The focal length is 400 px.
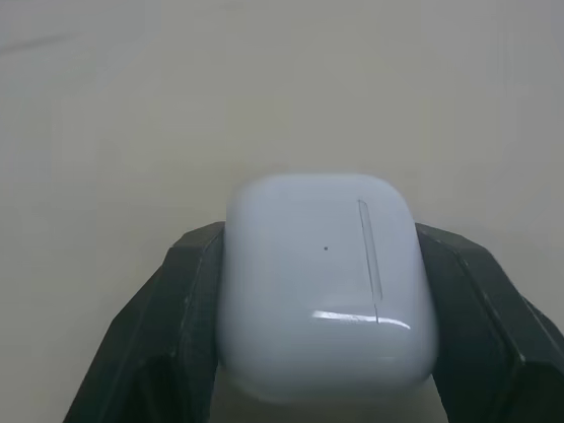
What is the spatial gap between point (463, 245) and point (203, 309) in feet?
0.17

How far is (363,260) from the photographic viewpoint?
0.08 meters

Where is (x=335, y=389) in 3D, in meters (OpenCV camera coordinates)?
(0.010, 0.032, 0.071)

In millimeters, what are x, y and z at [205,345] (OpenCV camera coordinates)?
(-13, 23, 69)

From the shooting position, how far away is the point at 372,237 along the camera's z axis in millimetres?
84

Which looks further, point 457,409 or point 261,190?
point 261,190

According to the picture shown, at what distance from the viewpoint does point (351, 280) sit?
0.08 meters

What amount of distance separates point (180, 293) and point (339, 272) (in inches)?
1.20

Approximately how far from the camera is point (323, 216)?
0.09m

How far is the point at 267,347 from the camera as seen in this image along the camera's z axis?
71mm

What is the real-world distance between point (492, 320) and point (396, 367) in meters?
0.02

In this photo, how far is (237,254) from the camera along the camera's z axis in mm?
84

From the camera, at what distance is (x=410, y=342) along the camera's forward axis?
0.07m

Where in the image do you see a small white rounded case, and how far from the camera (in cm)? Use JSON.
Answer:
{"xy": [327, 282], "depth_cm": 7.6}

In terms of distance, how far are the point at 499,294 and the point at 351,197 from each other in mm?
38

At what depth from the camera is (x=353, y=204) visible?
0.294 feet
